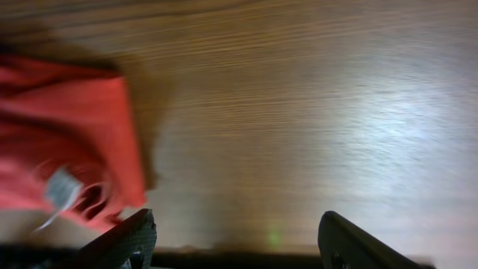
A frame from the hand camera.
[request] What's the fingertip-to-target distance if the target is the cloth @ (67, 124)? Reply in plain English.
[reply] The separation between the fingertips and the cloth @ (67, 124) measures 18.8 centimeters.
